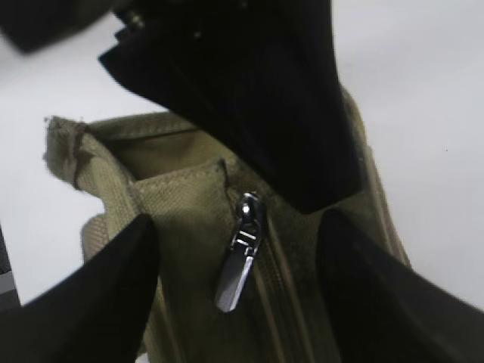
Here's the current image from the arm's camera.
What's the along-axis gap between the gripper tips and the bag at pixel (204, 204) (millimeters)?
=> 17 mm.
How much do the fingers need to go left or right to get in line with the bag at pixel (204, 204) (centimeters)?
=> Left: 1.3 cm.
